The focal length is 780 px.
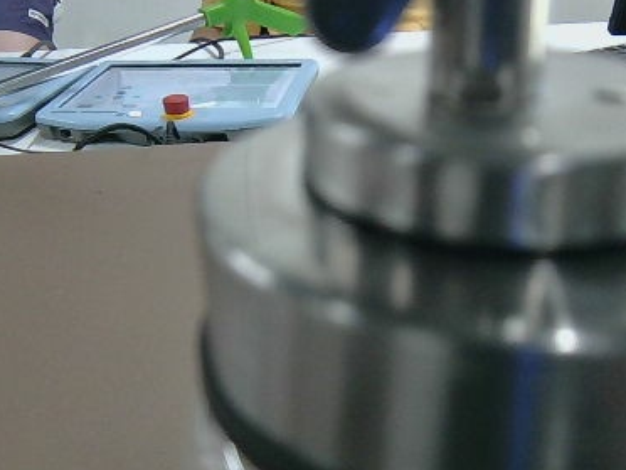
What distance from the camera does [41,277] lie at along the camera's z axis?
45.3cm

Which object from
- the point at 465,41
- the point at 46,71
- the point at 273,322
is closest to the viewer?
the point at 273,322

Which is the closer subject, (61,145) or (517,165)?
(517,165)

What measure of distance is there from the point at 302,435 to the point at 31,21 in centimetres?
135.1

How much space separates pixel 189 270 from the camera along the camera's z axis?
450 mm

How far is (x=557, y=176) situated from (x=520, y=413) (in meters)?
0.098

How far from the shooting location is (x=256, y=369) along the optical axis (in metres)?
0.274

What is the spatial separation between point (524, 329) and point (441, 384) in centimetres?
3.2

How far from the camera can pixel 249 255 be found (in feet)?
0.939

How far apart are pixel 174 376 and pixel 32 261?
0.498ft

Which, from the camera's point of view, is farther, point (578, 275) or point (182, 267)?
point (182, 267)

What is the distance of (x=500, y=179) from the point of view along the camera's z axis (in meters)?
0.282

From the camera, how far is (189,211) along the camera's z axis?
51.2cm

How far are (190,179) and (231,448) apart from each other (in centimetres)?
29.5

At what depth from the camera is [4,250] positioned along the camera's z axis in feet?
1.589

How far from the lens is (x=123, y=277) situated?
44.8cm

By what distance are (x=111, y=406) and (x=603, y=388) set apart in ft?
0.697

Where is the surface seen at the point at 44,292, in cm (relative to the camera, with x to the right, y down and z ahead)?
(-14.7, 3.2, 43.9)

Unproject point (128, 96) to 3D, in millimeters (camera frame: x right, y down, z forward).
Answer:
(-217, -162, 952)

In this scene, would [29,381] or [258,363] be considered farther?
[29,381]

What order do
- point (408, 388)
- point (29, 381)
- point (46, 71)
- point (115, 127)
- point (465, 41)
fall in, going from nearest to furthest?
point (408, 388)
point (465, 41)
point (29, 381)
point (115, 127)
point (46, 71)

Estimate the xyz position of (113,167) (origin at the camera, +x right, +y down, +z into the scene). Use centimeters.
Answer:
(-14.5, -4.9, 58.6)

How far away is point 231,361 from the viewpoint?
286 mm
